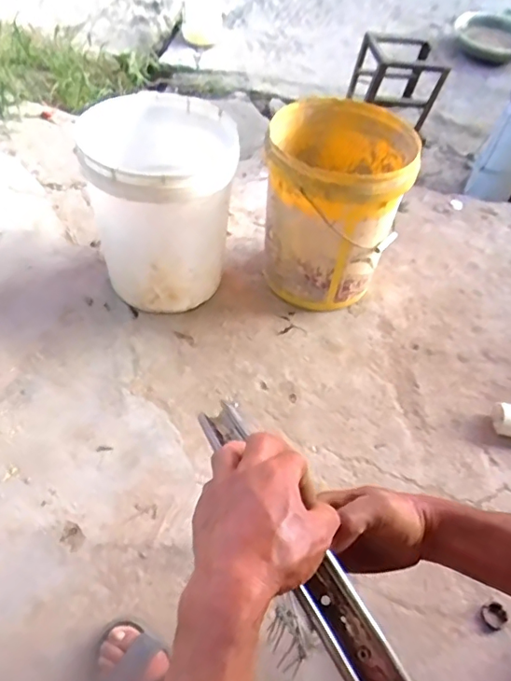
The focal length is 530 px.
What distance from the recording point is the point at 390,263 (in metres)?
1.41

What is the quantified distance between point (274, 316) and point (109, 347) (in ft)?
1.29

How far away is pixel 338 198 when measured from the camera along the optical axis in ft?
3.29

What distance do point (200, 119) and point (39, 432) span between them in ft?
2.40

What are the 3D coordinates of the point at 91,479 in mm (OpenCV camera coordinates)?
(-296, 250, 966)

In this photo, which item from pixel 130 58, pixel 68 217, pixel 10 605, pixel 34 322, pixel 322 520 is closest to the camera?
pixel 322 520

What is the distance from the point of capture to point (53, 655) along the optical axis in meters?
0.77

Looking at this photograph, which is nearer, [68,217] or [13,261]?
[13,261]

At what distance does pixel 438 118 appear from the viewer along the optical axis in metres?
2.29

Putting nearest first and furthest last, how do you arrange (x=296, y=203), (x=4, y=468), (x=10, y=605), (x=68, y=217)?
1. (x=10, y=605)
2. (x=4, y=468)
3. (x=296, y=203)
4. (x=68, y=217)

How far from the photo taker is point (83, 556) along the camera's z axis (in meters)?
0.88

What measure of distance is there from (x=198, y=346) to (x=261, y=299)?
0.22 m

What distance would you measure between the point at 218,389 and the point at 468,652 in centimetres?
63.1

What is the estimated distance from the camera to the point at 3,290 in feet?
4.10

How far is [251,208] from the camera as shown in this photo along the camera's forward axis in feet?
4.99

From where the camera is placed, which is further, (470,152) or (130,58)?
(130,58)

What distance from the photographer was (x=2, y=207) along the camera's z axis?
1441 millimetres

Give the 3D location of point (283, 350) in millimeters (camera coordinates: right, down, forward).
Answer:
(64, 22, 1194)

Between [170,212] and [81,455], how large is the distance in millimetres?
485

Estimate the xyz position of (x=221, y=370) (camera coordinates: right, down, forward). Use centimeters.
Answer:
(-7.3, 6.5, 114.7)

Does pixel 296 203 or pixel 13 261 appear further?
pixel 13 261

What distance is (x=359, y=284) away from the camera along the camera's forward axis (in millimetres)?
1262

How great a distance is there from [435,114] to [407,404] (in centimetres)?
169.8
